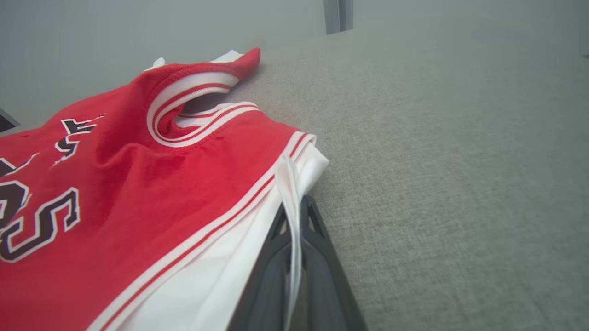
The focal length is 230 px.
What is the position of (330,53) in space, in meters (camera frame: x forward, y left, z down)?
(0.244, -0.039, -0.141)

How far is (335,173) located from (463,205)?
0.069 metres

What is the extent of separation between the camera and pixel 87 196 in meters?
0.141

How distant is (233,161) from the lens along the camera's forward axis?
0.482 ft

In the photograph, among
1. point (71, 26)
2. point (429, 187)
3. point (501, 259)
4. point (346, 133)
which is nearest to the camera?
point (501, 259)

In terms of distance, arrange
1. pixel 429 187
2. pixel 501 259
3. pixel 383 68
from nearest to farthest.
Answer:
pixel 501 259 → pixel 429 187 → pixel 383 68

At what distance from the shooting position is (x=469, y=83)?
6.86 inches

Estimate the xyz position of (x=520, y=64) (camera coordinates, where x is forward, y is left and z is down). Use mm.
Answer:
(183, -193, -102)

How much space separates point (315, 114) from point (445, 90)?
0.102 m

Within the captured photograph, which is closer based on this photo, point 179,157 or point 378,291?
point 378,291

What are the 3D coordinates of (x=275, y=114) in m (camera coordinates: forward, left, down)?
(0.184, 0.015, -0.057)

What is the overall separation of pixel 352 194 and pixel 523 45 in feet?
0.796

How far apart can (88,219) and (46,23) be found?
2.135 feet

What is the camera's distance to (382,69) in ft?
0.673

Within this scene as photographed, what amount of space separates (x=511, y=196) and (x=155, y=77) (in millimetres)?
247

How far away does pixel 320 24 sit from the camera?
540 mm

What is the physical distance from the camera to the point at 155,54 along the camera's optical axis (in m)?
0.542

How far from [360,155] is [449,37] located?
0.201 metres

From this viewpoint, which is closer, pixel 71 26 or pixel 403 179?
pixel 403 179

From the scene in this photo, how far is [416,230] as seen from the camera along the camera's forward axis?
0.112 metres

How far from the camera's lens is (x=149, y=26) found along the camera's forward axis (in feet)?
1.635

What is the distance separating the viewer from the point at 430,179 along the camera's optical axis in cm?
12.7
